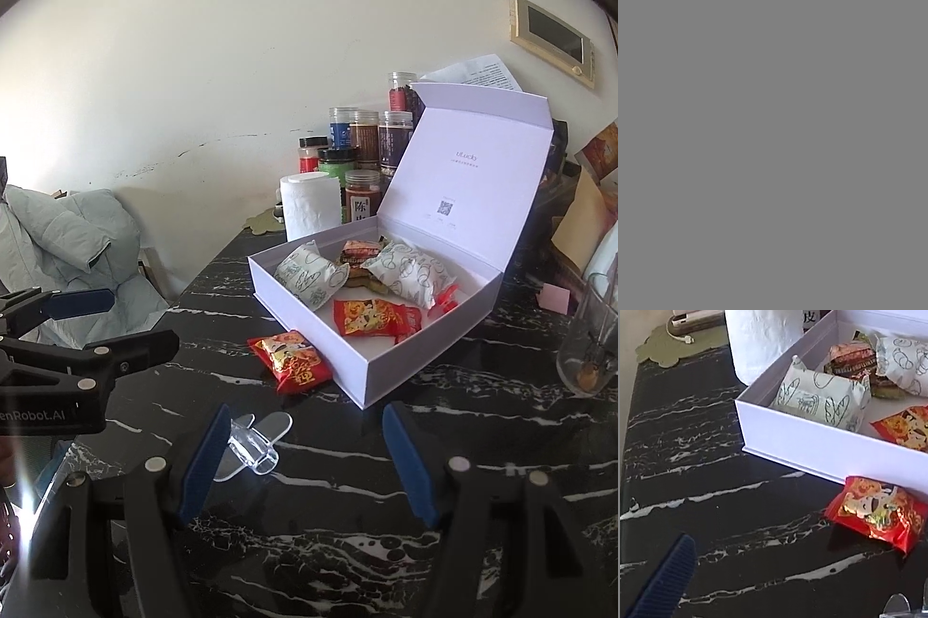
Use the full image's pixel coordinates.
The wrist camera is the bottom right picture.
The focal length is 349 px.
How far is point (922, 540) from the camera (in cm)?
25.1
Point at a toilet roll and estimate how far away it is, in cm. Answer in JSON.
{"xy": [761, 322], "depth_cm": 35.1}
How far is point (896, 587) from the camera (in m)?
0.225
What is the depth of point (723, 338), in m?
0.498
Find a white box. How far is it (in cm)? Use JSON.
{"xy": [868, 463], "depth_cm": 26.7}
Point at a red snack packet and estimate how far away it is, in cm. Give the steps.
Location: (880, 511)
Opposite edges: (840, 494), (924, 529)
Apparent span = √((924 - 840)² + (529 - 494)²) = 91 px
True span ≈ 6.9 cm
Distance = focal length · true span / apparent span = 349 · 6.9 / 91 = 26.5 cm
